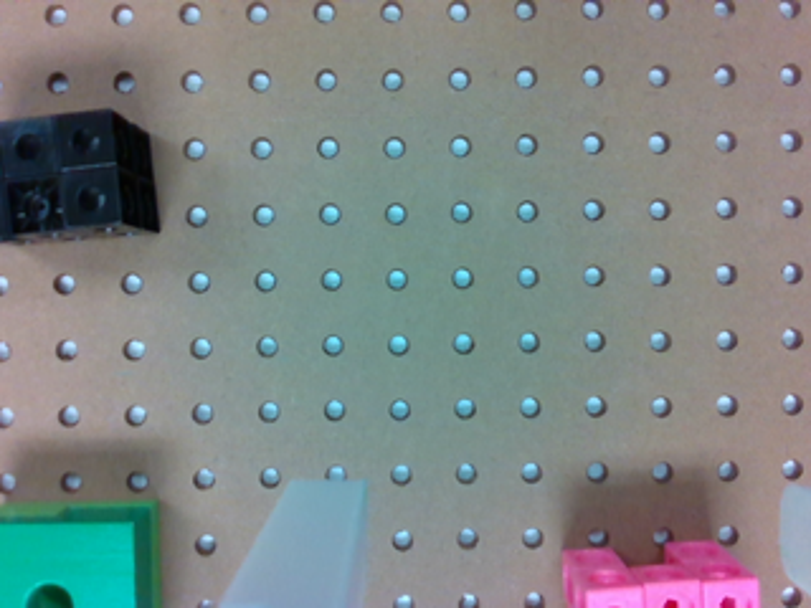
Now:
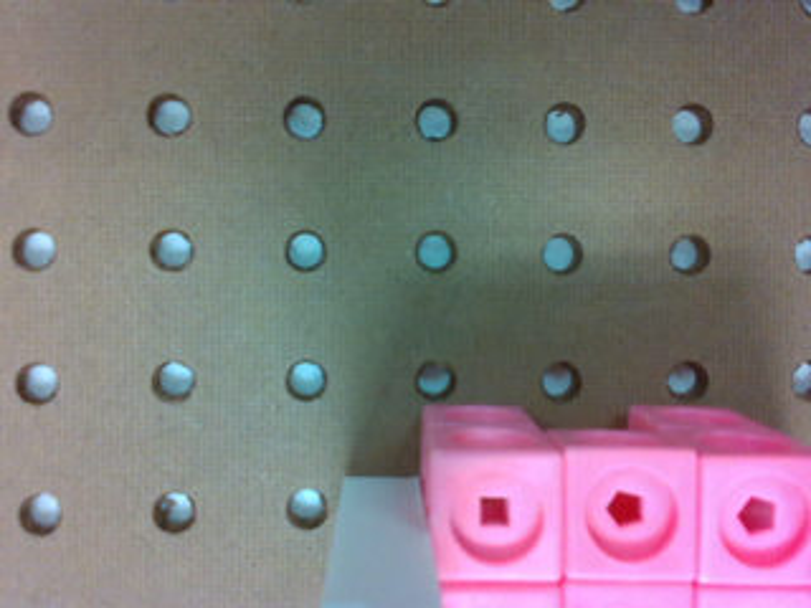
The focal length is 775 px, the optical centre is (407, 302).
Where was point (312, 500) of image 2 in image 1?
[536, 597]
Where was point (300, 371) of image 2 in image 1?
[529, 532]
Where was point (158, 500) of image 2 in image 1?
[460, 598]
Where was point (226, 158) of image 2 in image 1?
[492, 428]
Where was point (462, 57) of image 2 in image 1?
[608, 375]
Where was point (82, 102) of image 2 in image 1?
[424, 404]
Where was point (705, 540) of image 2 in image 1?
out of view
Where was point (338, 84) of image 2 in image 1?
[546, 391]
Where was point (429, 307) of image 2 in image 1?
[594, 500]
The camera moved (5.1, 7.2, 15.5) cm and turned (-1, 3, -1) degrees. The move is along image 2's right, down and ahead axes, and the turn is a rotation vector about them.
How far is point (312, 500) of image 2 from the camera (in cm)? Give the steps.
Match in image 1: (536, 597)
Lens distortion: small
Without the rotation = (536, 597) rotated by (1, -3, 1) degrees = (489, 581)
Parallax in x = 489 - 312 = 177 px
Pixels from centre = 489 - 407 = 82 px
Depth = (focal length * move right - pixels from centre * move ahead) / parallax = (775 * 5.1 - 82 * 15.5) / 177 = (3952.5 - 1271) / 177 = 2681.5 / 177 = 15.1 cm
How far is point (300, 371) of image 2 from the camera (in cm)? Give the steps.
Match in image 1: (529, 532)
Lens distortion: small
Without the rotation = (529, 532) rotated by (1, -3, 1) degrees = (483, 518)
Parallax in x = 483 - 300 = 183 px
Pixels from centre = 483 - 407 = 76 px
Depth = (focal length * move right - pixels from centre * move ahead) / parallax = (775 * 5.1 - 76 * 15.5) / 183 = (3952.5 - 1178) / 183 = 2774.5 / 183 = 15.2 cm
